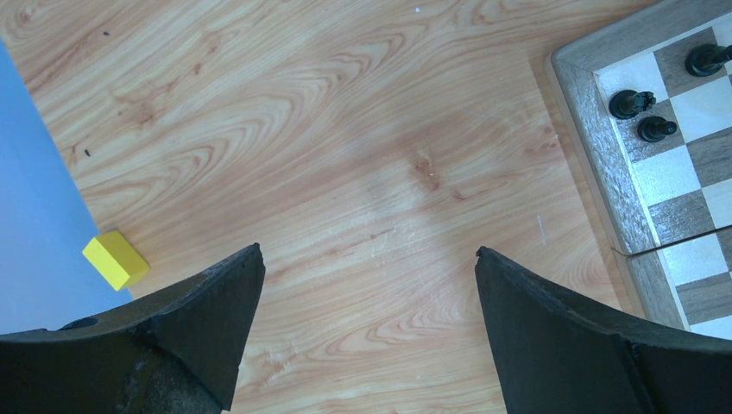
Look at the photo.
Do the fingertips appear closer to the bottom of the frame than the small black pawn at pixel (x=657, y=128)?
yes

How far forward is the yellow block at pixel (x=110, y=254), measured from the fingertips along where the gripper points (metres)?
approximately 0.102 m

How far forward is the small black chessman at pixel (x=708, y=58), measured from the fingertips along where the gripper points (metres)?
approximately 0.119 m

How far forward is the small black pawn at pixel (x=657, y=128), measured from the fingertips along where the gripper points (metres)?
approximately 0.096 m

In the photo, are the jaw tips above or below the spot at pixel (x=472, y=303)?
above

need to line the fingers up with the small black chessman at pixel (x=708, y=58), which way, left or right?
right

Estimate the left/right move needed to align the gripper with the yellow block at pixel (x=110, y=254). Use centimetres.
24.0 cm left

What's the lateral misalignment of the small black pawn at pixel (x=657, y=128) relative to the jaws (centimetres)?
17.0 cm right

